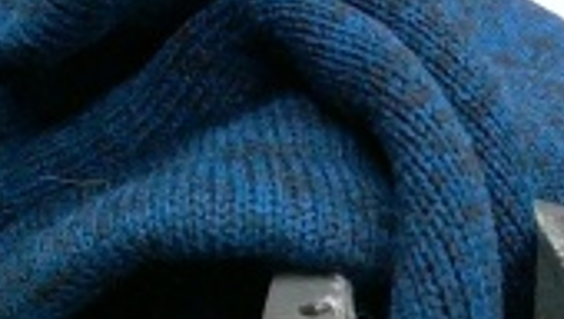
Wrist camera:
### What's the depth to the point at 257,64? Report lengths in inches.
Close to 3.8 in.

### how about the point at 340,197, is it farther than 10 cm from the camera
nope

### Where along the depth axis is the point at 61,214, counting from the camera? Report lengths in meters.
0.096 m, roughly.

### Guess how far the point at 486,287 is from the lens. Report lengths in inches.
Somewhere near 3.1 in.

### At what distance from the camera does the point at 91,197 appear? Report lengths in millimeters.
Roughly 97 mm.

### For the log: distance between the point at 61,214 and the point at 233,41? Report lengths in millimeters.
approx 31 mm

